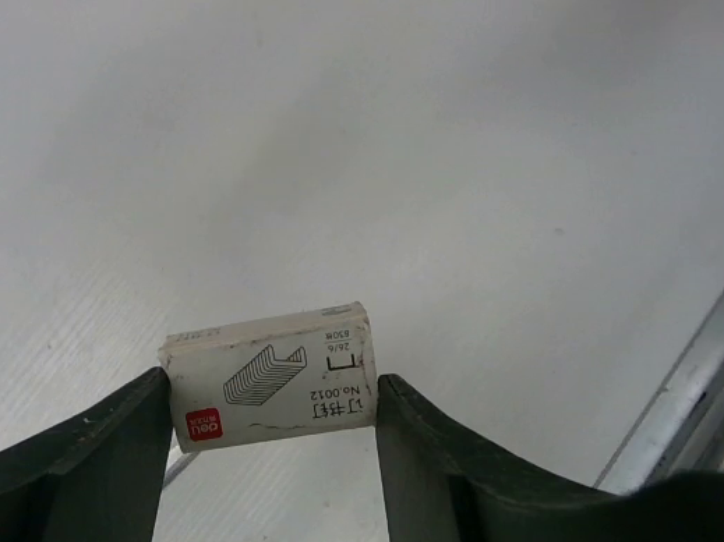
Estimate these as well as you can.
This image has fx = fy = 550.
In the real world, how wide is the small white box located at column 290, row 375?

0.03 meters

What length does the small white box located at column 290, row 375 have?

0.05 meters

